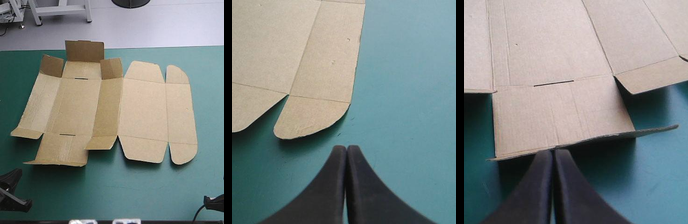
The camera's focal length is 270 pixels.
<question>Is distance camera to pixel (476,86) smaller than 0.82 meters? Reply YES or NO.</question>
<answer>YES</answer>
<question>Determine the additional camera distance of pixel (608,69) over pixel (656,186). Tell me briefly.</question>
<answer>Taking pixel (656,186) as the reference, pixel (608,69) is farther away by 0.10 meters.</answer>
<question>Of pixel (679,209) and pixel (488,62), which sits deeper in the scene? Tell me briefly.</question>
<answer>Ranking pixel (679,209) and pixel (488,62) by depth, the farther comes out as pixel (488,62).</answer>
<question>What distance separates pixel (608,69) from the box at (544,46)? Tell me briefly.</question>
<answer>From pixel (608,69) to the box at (544,46) it is 0.11 meters.</answer>
<question>Depth reading at the box at (544,46)? Tell me briefly.</question>
<answer>Looking through the camera, the box at (544,46) is about 0.44 meters away.</answer>
